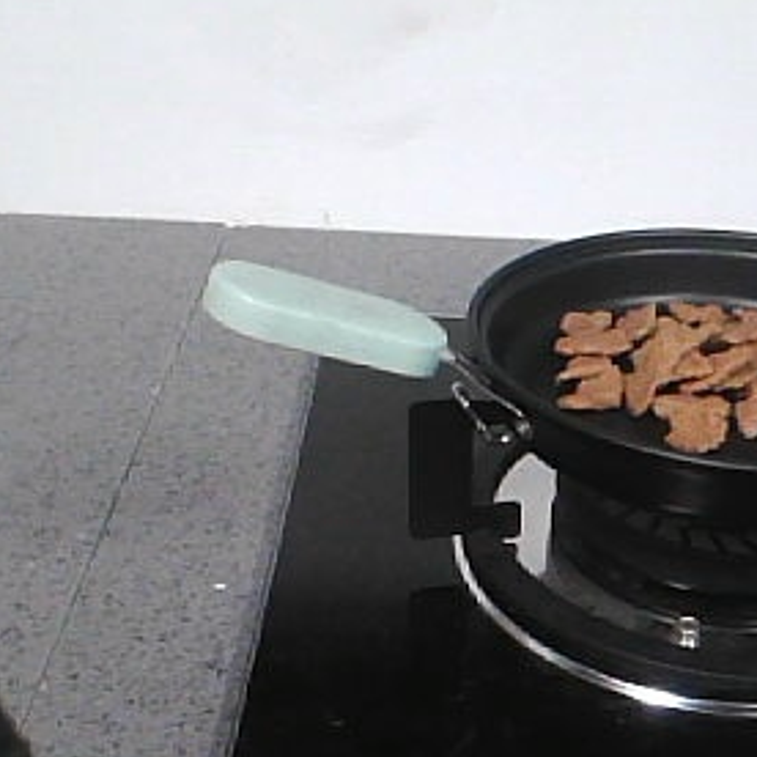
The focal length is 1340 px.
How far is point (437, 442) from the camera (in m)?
0.41
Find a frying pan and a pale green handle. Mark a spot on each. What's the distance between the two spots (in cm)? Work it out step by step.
Frying pan: at (747, 481), depth ≈ 34.5 cm
Pale green handle: at (283, 308), depth ≈ 34.5 cm
Offset across the image ≈ 12.7 cm
Depth offset = 34.5 - 34.5 = 0.0 cm
Straight-line distance = √(offset across the image² + depth offset²) = √(12.7² + 0.0²) = 12.7 cm
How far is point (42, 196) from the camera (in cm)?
66.8
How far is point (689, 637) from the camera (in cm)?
40.7
